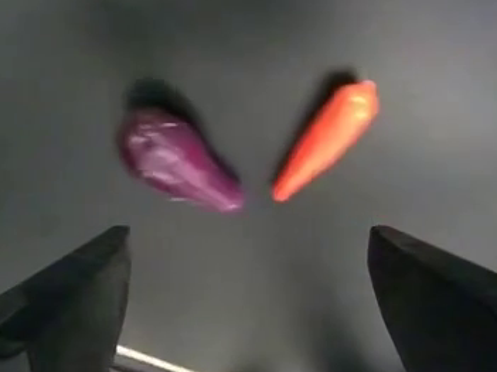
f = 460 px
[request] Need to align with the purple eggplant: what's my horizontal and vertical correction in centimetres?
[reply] 2.8 centimeters left, 0.7 centimeters up
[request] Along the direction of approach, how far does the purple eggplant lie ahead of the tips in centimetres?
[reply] around 5.2 centimeters
